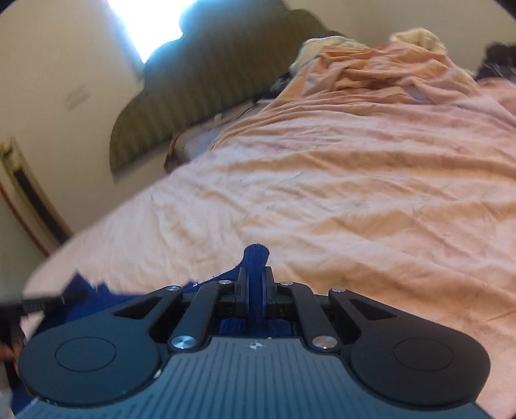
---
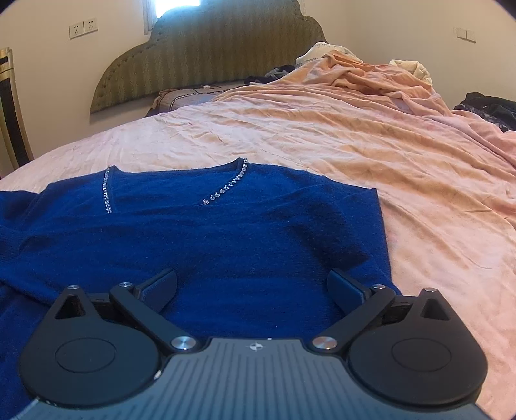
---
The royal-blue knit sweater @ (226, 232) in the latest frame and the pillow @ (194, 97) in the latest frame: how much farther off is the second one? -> 737 mm
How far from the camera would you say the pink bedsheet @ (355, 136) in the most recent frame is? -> 351 mm
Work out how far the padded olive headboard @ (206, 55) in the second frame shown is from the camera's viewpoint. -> 1197 mm
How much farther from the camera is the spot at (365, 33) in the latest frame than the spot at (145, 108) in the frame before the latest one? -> 399 mm
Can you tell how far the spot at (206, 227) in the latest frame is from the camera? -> 186 mm
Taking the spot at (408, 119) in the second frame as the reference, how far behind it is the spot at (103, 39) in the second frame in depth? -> 404 mm
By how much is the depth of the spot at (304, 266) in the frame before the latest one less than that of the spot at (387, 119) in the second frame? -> 222 mm
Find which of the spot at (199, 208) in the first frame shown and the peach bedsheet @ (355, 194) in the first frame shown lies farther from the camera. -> the spot at (199, 208) in the first frame shown
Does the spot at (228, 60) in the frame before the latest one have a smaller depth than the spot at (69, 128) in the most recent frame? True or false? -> false
